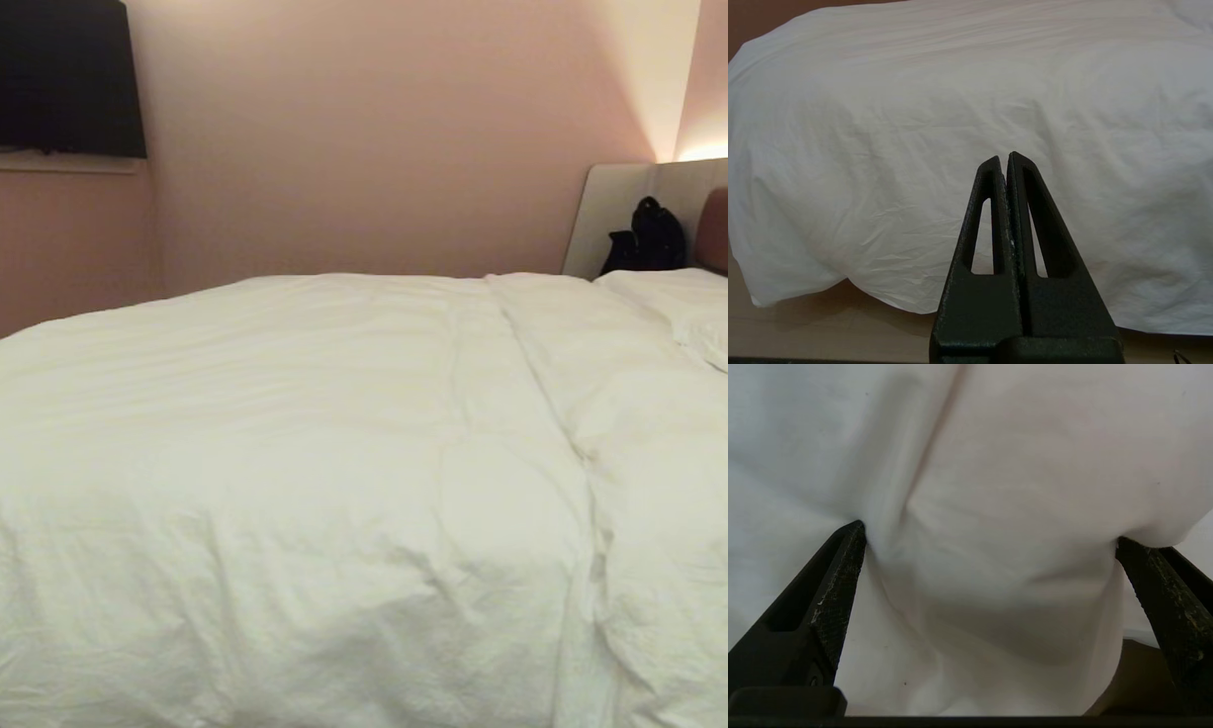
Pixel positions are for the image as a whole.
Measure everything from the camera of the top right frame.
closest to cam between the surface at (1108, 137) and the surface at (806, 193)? Looks like the surface at (1108, 137).
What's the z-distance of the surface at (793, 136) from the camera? Its depth is about 65.0 cm.
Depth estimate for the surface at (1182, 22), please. Depth: 81.7 cm.
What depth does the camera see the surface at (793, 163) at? About 64.4 cm from the camera.
